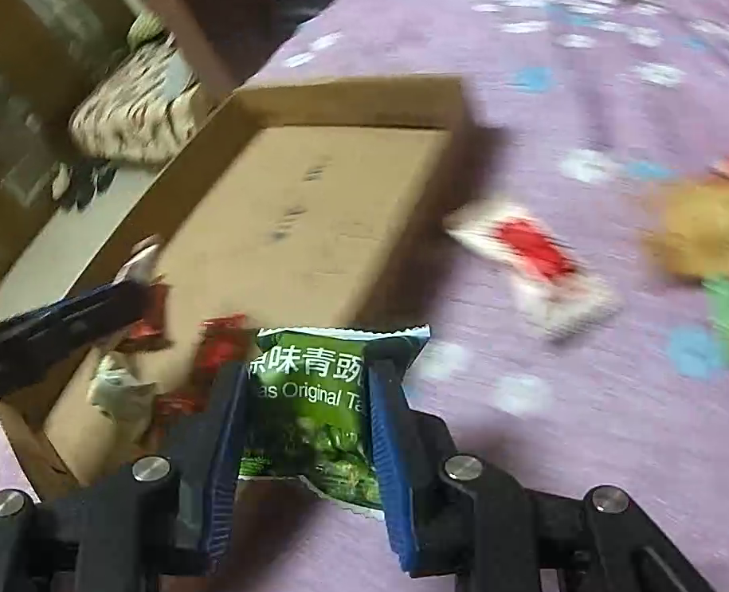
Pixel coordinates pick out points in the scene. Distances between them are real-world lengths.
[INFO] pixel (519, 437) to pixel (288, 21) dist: 137.0 centimeters
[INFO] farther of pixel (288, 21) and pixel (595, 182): Pixel (288, 21)
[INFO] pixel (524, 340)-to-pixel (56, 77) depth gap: 227.8 centimeters
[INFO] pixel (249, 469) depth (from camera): 12.6 centimeters
